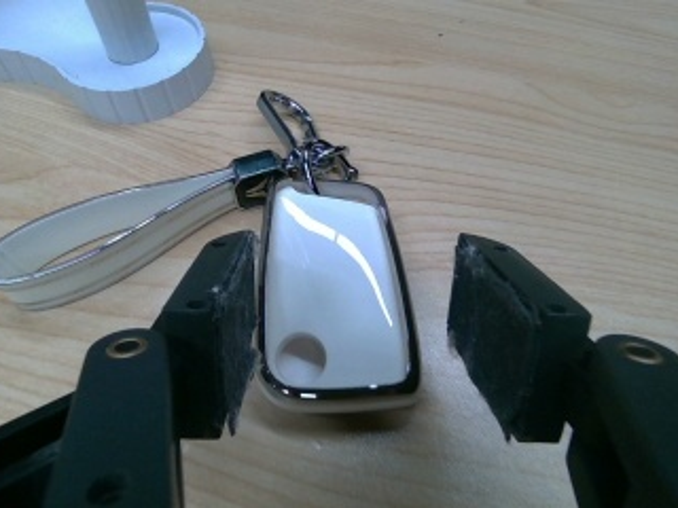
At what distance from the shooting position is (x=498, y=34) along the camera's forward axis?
0.684ft

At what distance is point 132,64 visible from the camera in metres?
0.172

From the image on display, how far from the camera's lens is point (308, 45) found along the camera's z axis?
201mm

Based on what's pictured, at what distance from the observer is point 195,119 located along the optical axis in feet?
0.574

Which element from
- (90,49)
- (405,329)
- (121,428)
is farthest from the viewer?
(90,49)

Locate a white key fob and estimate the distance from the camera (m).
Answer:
(335, 291), 0.121 m

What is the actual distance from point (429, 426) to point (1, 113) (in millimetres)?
194

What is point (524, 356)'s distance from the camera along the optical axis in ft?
0.245

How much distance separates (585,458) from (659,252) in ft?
0.353

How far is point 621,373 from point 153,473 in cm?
6.0

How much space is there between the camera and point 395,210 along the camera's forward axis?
15.4 centimetres

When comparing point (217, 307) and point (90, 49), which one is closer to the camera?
point (217, 307)

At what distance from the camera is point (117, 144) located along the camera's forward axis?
0.547 ft

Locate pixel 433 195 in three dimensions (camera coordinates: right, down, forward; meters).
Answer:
(0.032, -0.020, 0.158)

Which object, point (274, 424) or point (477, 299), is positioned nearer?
point (477, 299)

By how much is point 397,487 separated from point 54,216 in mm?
120

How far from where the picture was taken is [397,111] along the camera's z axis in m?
0.180

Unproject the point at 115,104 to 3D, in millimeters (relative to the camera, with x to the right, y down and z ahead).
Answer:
(-83, -56, 166)
